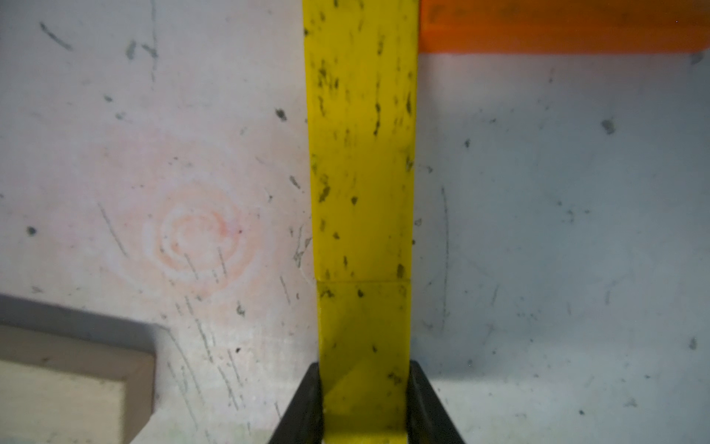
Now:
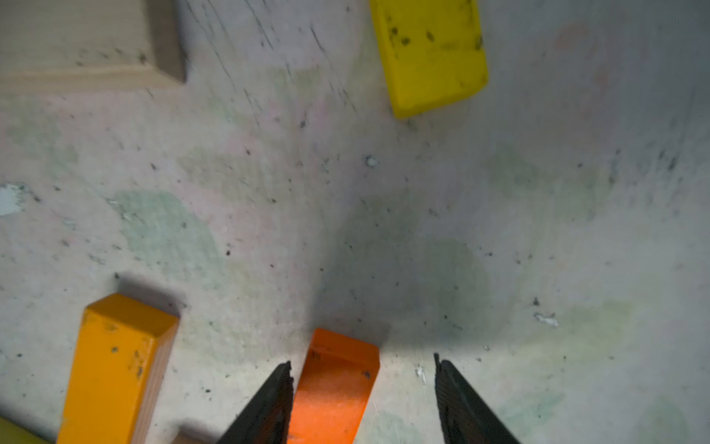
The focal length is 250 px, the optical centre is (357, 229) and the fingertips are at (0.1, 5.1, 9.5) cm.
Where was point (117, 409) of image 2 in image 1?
out of view
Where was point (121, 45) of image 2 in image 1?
[91, 436]
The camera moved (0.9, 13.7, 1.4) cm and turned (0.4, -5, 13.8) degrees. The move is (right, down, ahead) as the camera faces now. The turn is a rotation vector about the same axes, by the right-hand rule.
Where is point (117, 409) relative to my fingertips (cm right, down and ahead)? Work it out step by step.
Match in image 1: out of view, so can't triangulate
Depth ≈ 9.9 cm
Right of the camera ≈ -9.6 cm
Down from the camera ≈ 6.7 cm
From the fingertips = (right, down, depth) − fingertips = (-9.6, 6.7, 9.9) − (0.1, 5.1, 9.5) = (-9.7, 1.6, 0.4) cm
Would the fingertips close on that exact spot? no
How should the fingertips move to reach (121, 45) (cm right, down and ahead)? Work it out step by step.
Match in image 1: (91, 436)
Lens distortion: small
With the camera's turn undone = (91, 436) rotated by (-0.4, 5, -13.8) degrees = (183, 475)
Shift in y = 475 − 45 = 430 px
Pixels from centre = 475 − 229 = 246 px
Depth = (focal length × move down − pixels from centre × move ahead) / shift = (250 × 13.7 − 246 × 1.4) / 430 = (3425 − 344.4) / 430 = 3080.6 / 430 = 7.2 cm
Right of the camera ≈ -6.8 cm
Down from the camera ≈ -4.9 cm
From the fingertips = (right, down, depth) − fingertips = (-6.8, -4.9, 7.2) − (0.1, 5.1, 9.5) = (-6.9, -10.0, -2.3) cm
Would the fingertips close on that exact spot? no
